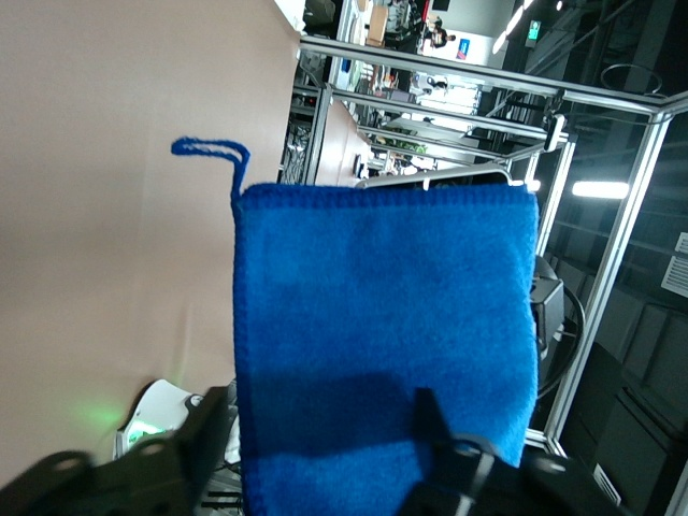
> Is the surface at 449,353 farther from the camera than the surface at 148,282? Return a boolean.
False
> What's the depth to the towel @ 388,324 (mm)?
153
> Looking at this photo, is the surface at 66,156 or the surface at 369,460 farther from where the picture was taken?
surface at 66,156
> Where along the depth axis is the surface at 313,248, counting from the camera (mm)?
151
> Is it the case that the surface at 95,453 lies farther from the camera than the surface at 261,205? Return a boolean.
True
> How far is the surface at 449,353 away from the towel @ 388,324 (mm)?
25
